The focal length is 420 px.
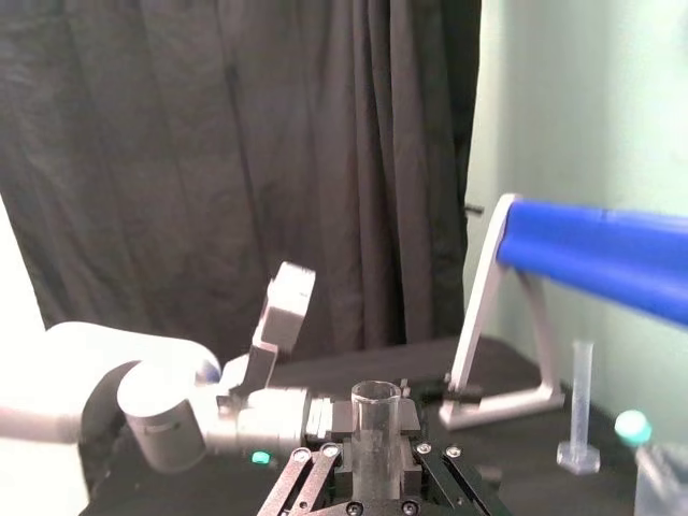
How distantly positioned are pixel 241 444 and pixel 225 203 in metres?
0.888

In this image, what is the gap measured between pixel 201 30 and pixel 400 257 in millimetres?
750

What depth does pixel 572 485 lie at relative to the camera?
0.415 m

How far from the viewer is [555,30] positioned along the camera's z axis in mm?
891

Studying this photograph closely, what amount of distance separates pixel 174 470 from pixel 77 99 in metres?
1.077

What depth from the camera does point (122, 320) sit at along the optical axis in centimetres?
117.6

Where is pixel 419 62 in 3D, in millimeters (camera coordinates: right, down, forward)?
(137, -386, 804)

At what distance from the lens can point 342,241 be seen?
108.9 centimetres

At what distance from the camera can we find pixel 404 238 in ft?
2.849

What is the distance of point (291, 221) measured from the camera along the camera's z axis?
114.4 centimetres

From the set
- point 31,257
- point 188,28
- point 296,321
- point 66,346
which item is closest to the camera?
point 296,321

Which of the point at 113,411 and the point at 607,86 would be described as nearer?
the point at 113,411

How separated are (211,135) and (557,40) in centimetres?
83.4

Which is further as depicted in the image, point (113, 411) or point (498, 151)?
point (498, 151)

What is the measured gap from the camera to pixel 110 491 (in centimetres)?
45.3

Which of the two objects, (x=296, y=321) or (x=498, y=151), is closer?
(x=296, y=321)

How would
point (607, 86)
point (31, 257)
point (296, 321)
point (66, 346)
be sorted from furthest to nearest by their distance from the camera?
point (31, 257)
point (607, 86)
point (66, 346)
point (296, 321)

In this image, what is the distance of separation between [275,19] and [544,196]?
2.569ft

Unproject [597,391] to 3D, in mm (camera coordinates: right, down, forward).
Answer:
(545, 278, 919)

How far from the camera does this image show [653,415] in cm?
78.0

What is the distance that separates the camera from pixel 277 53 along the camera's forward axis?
105.8 centimetres

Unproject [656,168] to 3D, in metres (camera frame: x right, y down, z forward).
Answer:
(0.518, -0.163, 0.705)

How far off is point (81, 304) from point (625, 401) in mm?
1345
